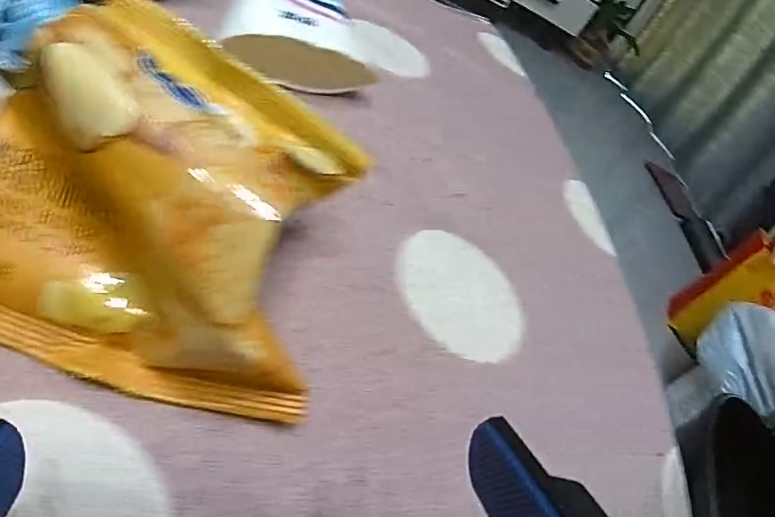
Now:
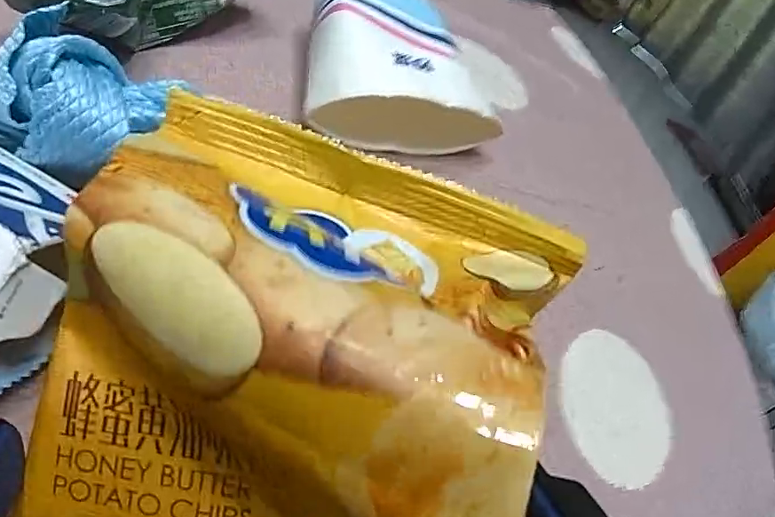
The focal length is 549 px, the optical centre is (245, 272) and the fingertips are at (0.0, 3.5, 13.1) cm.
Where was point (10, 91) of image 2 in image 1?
out of view
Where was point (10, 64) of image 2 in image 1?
out of view
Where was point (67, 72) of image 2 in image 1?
out of view
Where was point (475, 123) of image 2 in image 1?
[346, 66]
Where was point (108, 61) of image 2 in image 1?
out of view
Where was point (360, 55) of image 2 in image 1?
[256, 10]
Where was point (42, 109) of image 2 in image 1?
[17, 14]
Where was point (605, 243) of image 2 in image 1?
[477, 182]
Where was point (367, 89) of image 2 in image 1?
[253, 30]
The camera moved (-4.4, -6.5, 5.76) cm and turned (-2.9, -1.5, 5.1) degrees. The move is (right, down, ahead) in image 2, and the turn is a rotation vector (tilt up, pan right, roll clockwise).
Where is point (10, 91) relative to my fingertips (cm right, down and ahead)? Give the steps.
Match in image 1: out of view, so can't triangulate
Depth by eye ≈ 13.9 cm
Right of the camera ≈ -6.7 cm
Down from the camera ≈ -5.1 cm
From the fingertips = (right, down, depth) - fingertips = (-6.7, -5.1, 13.9) - (0.0, 3.5, 13.1) = (-6.7, -8.6, 0.8) cm
Would closing now pinch that exact spot? no
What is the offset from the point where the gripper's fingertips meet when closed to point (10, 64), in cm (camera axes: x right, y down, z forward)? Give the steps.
Match in image 1: out of view, so can't triangulate
Depth by eye ≈ 14.2 cm
Right of the camera ≈ -6.9 cm
Down from the camera ≈ -6.1 cm
From the fingertips = (right, down, depth) - fingertips = (-6.9, -6.1, 14.2) - (0.0, 3.5, 13.1) = (-6.9, -9.6, 1.1) cm
Would closing now pinch that exact spot? no
